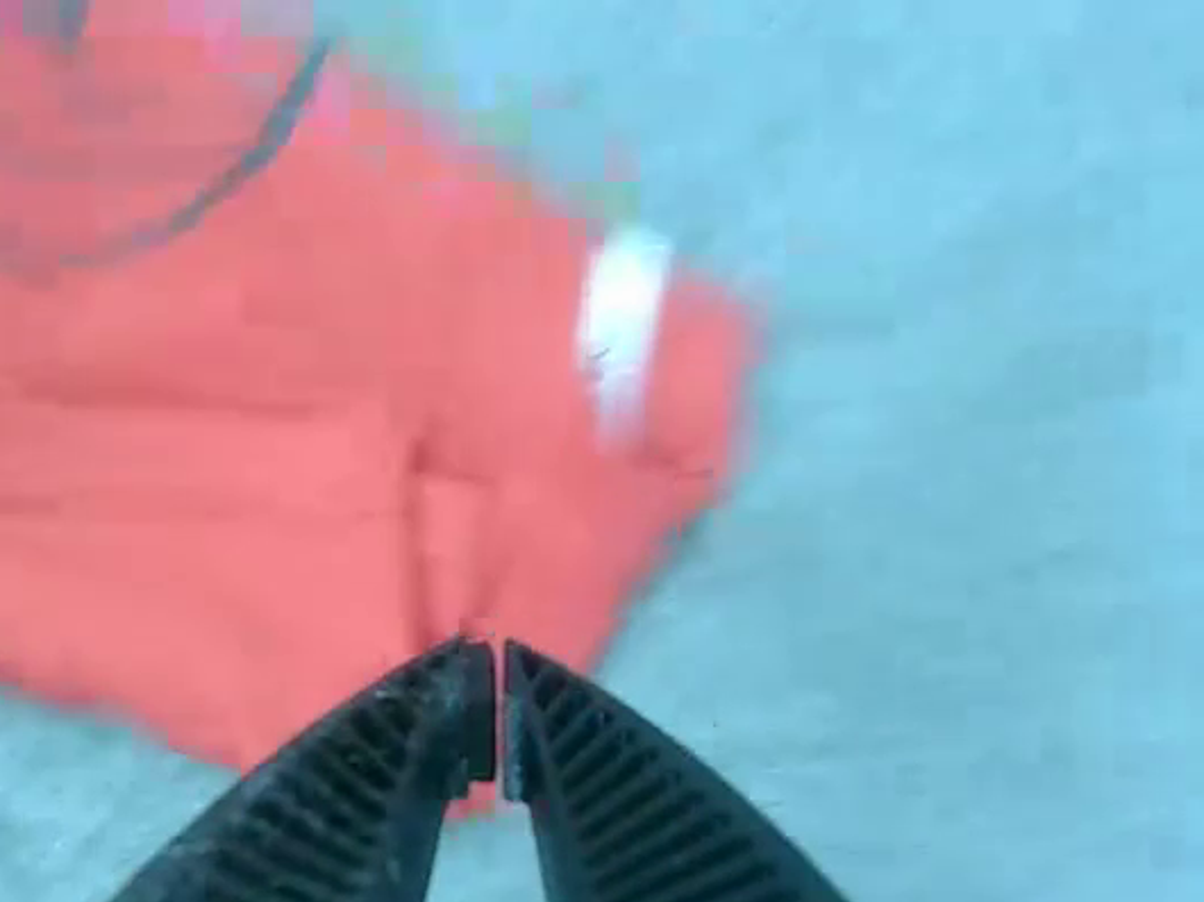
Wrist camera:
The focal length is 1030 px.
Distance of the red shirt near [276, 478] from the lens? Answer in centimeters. Somewhere near 21.6 centimeters.
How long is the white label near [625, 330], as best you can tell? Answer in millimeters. Approximately 42 millimeters.
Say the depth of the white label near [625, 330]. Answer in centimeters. Looks like 23.1 centimeters.
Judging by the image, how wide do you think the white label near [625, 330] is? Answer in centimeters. I'd put it at 1.8 centimeters.
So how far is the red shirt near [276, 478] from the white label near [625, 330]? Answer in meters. Around 0.083 meters.
